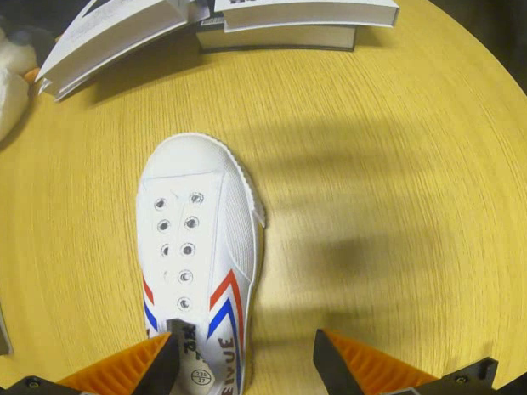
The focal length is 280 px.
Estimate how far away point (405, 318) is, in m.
0.20
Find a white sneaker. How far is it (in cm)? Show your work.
Location: (198, 206)
Opposite edges: (143, 287), (253, 282)
Span in the image = sqrt((253 - 143)**2 + (287 - 282)**2) = 110 px
True span ~ 7.1 cm
Distance = focal length * true span / span in the image = 280 * 7.1 / 110 = 18.1 cm
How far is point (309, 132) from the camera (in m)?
0.23
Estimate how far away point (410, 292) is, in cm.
19.7
